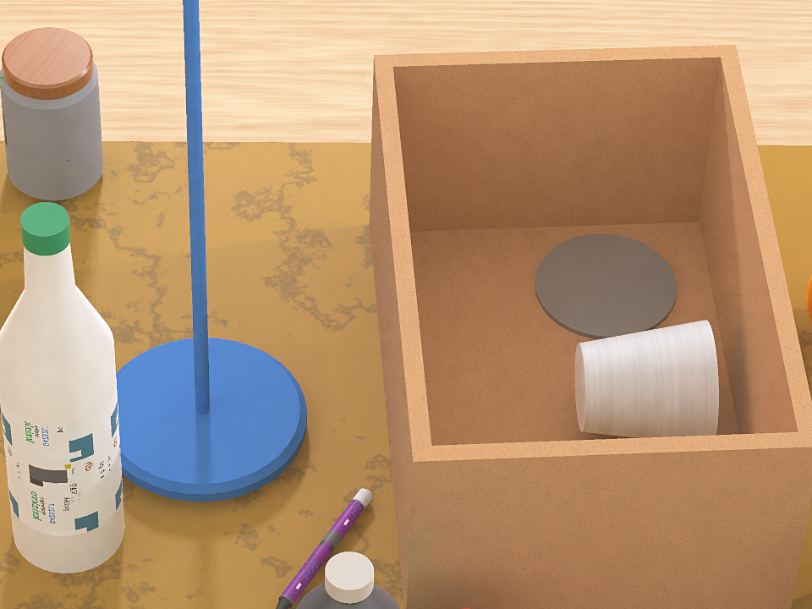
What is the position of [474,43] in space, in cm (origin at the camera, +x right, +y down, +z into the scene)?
(7.4, -28.1, 343.9)

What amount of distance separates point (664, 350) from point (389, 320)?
0.190 meters

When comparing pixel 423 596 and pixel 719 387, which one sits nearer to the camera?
pixel 423 596

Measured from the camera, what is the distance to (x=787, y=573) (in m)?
2.123

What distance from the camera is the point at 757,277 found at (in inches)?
85.21

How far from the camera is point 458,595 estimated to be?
2.116 meters

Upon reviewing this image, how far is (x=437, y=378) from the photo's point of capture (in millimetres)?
2286

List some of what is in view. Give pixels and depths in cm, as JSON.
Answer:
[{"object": "jar", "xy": [51, 113], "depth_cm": 233.0}, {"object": "coaster", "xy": [606, 286], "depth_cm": 234.8}]

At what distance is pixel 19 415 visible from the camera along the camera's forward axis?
80.81 inches

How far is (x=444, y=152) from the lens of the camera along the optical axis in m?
2.330

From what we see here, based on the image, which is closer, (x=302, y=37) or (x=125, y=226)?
(x=125, y=226)

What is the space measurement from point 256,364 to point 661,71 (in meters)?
0.357

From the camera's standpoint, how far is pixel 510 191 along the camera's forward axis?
2.364 meters

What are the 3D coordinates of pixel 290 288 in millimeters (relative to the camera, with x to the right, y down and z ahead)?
(-85, -12, 2348)

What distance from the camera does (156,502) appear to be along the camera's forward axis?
7.231ft

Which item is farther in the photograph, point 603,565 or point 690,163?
point 690,163

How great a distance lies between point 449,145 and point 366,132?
3.345 ft

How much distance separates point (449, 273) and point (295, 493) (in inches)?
9.34
